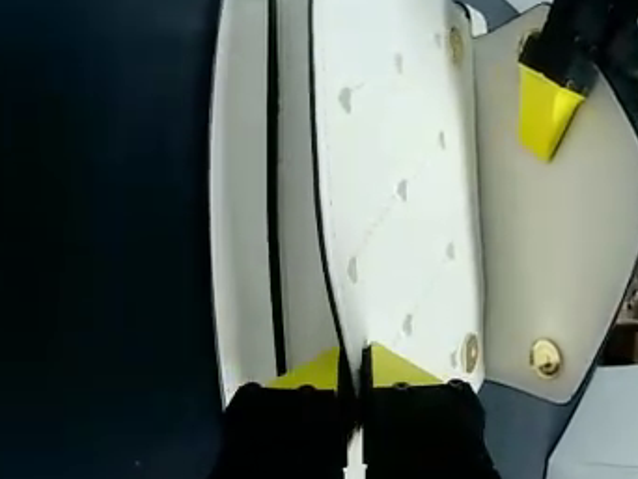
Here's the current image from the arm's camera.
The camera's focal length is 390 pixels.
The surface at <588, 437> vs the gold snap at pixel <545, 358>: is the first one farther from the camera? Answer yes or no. Yes.
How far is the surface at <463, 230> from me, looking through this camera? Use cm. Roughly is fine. 17 cm, roughly.
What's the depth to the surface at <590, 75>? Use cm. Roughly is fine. That's 12 cm.
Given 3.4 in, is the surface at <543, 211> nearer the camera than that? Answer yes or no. No.
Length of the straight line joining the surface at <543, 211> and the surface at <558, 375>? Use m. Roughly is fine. Roughly 0.08 m.
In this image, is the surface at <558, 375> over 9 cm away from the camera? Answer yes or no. Yes.
